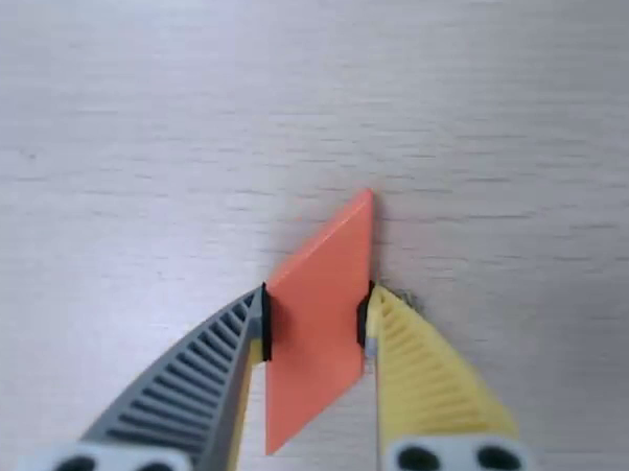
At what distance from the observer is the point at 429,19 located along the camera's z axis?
0.10 m

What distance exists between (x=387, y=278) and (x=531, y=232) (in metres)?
0.04

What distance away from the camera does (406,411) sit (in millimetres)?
87

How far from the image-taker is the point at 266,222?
0.11 metres

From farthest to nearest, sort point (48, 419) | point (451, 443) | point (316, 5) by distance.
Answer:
point (48, 419) → point (316, 5) → point (451, 443)

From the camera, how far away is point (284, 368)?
0.13m

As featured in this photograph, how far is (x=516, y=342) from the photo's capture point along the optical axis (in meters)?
0.12

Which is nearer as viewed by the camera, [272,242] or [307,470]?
[272,242]

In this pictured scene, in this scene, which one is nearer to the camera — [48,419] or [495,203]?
[495,203]

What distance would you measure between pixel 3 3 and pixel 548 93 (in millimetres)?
121

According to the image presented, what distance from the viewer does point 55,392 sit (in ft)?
0.42

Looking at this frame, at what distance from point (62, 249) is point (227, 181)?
0.152 ft

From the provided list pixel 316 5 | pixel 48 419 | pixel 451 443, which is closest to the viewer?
pixel 451 443

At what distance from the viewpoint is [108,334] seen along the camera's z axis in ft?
0.40

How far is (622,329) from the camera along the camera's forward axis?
0.12m

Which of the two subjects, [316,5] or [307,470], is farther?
[307,470]

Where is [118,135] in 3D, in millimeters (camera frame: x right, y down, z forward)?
(-46, -23, 111)

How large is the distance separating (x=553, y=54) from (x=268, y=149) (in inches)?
2.54

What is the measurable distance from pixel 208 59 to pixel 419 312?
7.8 centimetres

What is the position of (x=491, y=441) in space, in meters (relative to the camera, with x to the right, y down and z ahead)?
(0.028, 0.033, 0.078)

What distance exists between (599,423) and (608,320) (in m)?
0.03

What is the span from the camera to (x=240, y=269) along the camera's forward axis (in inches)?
4.58

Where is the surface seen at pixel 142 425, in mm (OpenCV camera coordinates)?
(-29, 33, 82)
